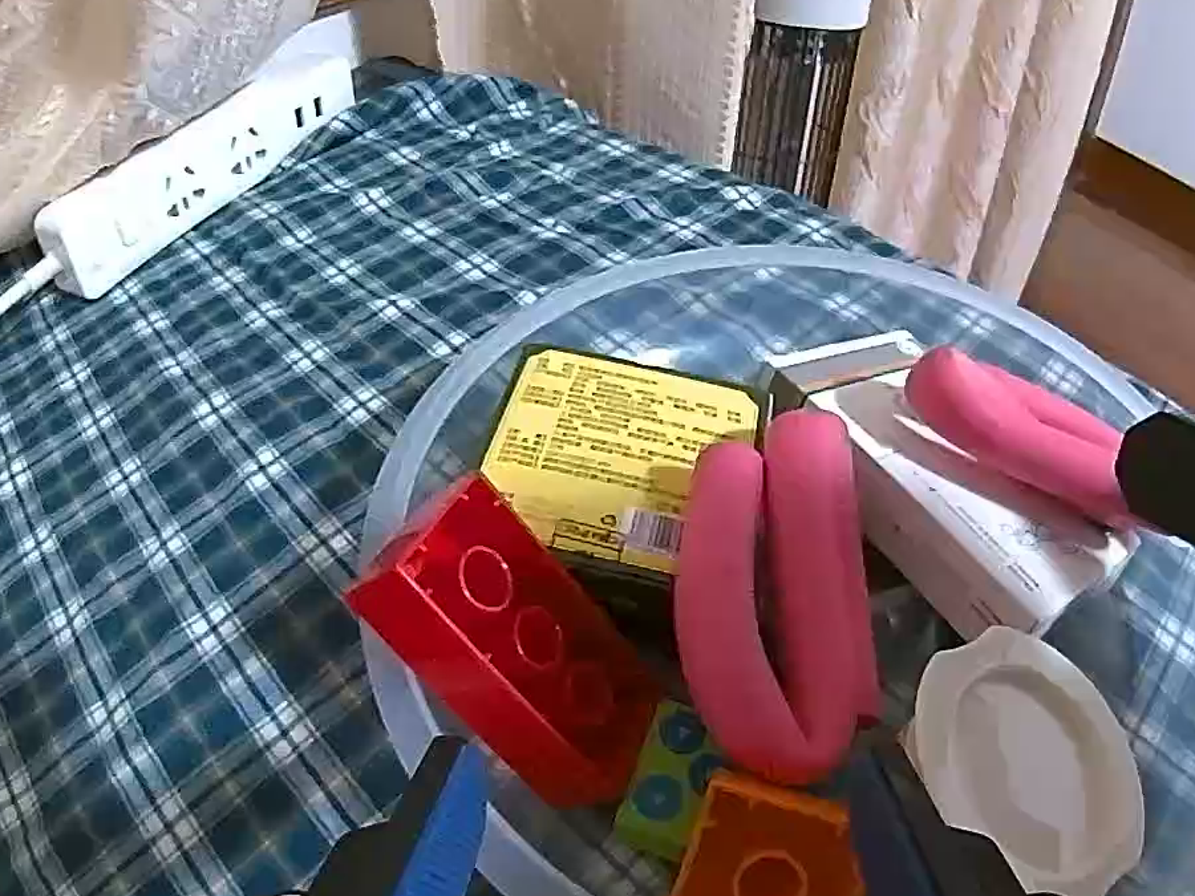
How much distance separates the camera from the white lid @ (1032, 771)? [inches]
6 in
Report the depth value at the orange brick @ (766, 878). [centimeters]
13 cm
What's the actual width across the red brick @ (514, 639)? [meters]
0.04 m
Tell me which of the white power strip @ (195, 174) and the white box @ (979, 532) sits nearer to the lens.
The white box
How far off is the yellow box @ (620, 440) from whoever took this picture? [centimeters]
19 cm
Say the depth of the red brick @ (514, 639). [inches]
6 in
